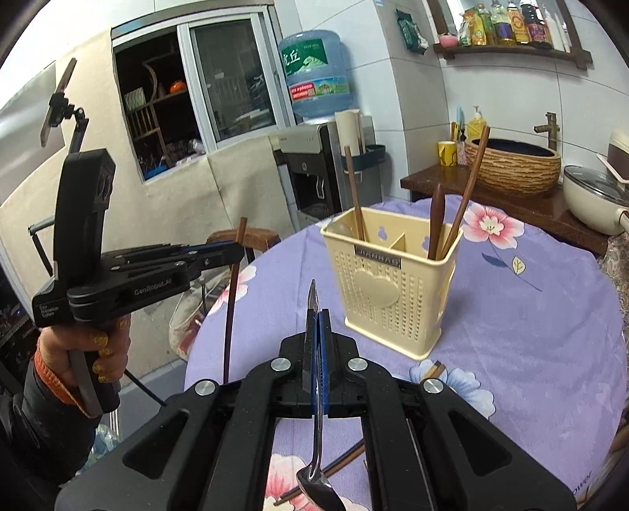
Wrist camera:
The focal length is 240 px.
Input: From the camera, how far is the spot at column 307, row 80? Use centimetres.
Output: About 75.9 cm
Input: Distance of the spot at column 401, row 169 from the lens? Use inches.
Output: About 36.2 in
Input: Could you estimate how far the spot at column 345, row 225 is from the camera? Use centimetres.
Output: About 29.7 cm
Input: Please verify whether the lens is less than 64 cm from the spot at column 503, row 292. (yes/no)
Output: Yes
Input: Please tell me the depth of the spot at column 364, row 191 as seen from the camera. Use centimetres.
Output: About 101.8 cm
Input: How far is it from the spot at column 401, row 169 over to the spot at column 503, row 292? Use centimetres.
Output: About 74.4 cm
